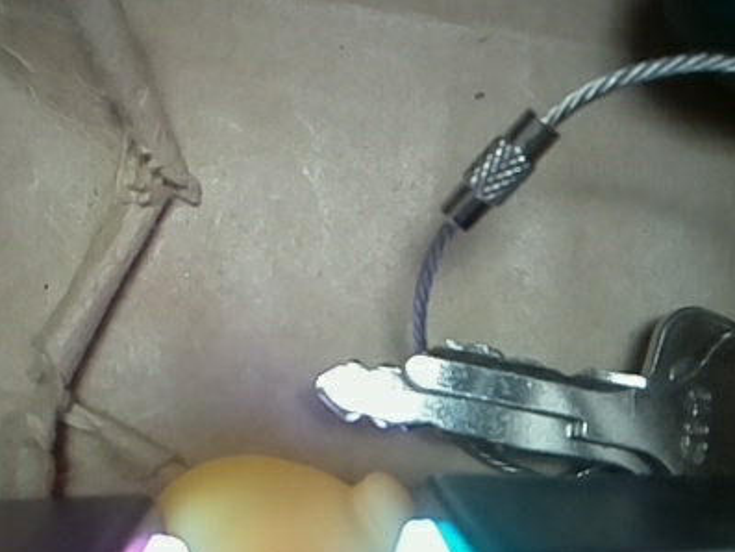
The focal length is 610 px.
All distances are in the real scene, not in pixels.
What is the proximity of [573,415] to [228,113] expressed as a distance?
2.17 inches

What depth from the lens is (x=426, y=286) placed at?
67mm

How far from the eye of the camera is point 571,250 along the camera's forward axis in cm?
8.0

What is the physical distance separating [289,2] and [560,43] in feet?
0.116

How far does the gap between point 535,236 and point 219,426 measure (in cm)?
4.6

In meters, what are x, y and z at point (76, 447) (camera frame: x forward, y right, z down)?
(0.067, -0.034, 0.020)

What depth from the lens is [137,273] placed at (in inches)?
2.84

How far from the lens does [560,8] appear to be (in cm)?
8.4

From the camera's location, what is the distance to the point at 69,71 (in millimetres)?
74

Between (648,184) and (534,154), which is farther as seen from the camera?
(648,184)

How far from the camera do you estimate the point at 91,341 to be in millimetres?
70

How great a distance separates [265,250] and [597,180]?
0.043 m

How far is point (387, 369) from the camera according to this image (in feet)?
0.240

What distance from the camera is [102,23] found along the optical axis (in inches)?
2.84

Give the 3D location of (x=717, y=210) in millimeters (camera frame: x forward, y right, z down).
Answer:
(83, 45, -8)

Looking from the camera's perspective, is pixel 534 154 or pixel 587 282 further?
pixel 587 282

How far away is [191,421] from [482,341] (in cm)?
3.7

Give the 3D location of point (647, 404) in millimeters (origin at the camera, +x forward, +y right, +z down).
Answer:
(73, 32, 15)

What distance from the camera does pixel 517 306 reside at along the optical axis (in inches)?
3.09

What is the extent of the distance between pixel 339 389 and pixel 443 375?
1.2 cm
